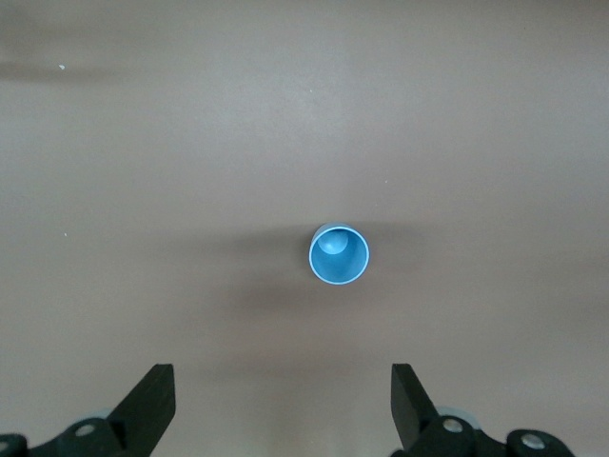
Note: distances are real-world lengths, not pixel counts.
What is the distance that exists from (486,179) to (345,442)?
1.651 ft

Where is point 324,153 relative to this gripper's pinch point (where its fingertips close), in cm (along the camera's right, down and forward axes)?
(3.6, -17.8, 37.9)

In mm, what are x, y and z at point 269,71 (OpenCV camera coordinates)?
(-53, -225, 516)

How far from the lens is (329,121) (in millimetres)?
533

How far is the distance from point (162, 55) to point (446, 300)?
0.56 metres

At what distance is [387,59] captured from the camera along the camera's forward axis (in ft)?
1.69

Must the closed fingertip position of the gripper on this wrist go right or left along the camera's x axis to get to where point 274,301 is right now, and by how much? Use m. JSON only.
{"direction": "left", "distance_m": 0.042}

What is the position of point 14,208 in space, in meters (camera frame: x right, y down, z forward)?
(-0.437, -0.037, 0.546)

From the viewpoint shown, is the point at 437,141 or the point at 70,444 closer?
the point at 70,444

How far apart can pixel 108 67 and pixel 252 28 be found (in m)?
0.21

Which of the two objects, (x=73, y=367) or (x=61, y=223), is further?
(x=73, y=367)

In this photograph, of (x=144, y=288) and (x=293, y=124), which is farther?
(x=144, y=288)

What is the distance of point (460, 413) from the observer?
2.114ft

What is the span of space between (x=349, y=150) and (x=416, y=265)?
0.21 m

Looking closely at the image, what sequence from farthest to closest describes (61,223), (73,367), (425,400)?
1. (73,367)
2. (61,223)
3. (425,400)

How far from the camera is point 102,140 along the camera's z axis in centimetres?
52.9

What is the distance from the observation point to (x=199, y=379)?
611mm

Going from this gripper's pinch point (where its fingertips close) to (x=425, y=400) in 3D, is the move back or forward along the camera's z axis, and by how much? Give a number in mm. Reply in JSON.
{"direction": "back", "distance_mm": 45}

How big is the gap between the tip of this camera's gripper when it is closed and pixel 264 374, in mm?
485

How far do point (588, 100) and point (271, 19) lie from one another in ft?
1.55

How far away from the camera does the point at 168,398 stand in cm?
14.6

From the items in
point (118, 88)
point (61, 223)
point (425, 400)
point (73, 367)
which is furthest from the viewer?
point (73, 367)

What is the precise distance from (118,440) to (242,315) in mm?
491

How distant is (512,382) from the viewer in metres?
0.63

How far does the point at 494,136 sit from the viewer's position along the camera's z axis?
0.55 m

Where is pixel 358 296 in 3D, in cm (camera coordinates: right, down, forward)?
(8.1, 10.2, 59.1)

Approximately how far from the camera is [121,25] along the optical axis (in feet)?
1.63
